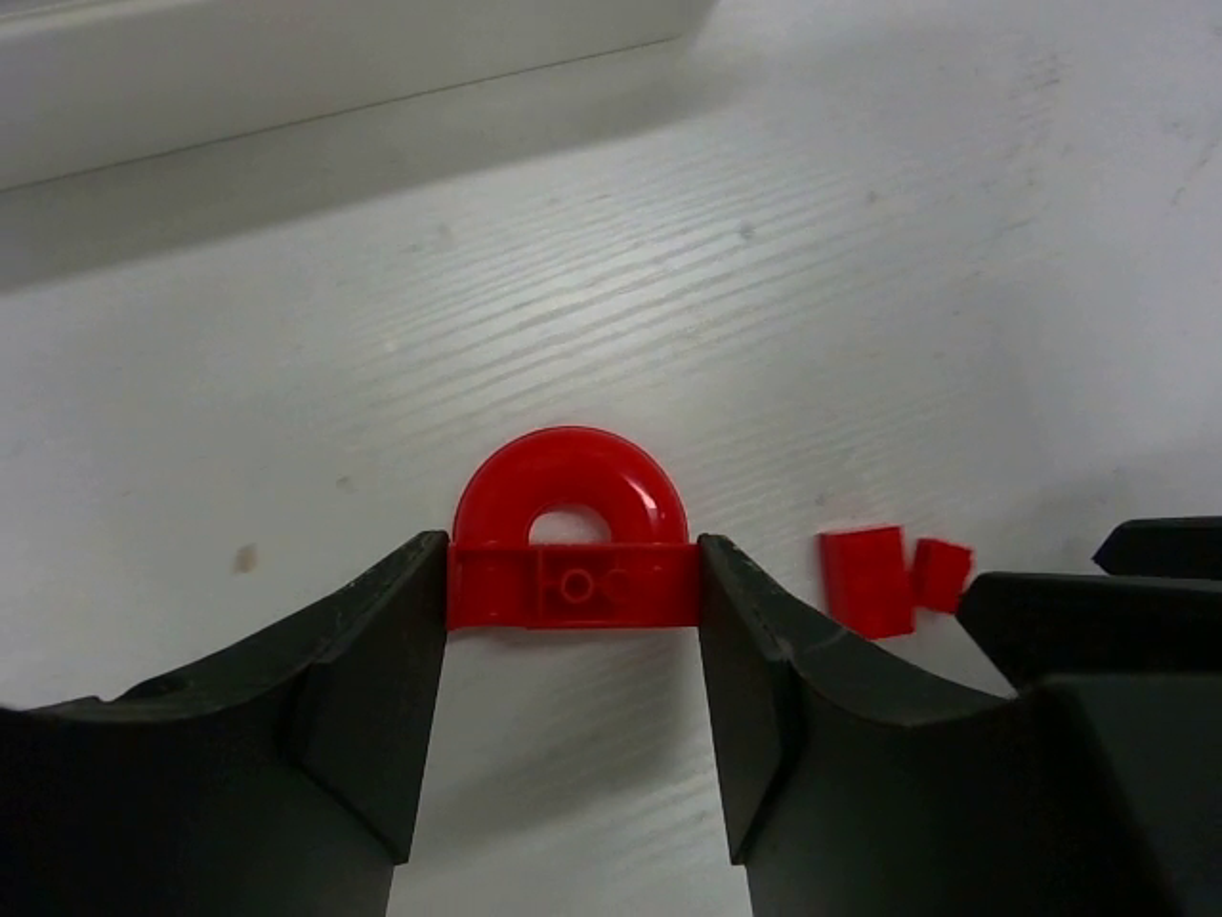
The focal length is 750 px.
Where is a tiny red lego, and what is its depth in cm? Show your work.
Pixel: (867, 587)
Edge pixels: (826, 589), (907, 579)
Size in the image = √((907 − 826)² + (589 − 579)²) = 82 px
True size ≈ 1.8 cm
Depth = focal length × true size / size in the image = 750 × 1.8 / 82 = 16.5 cm
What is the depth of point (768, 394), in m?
0.170
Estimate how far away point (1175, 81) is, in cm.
19.4
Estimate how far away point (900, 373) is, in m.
0.176
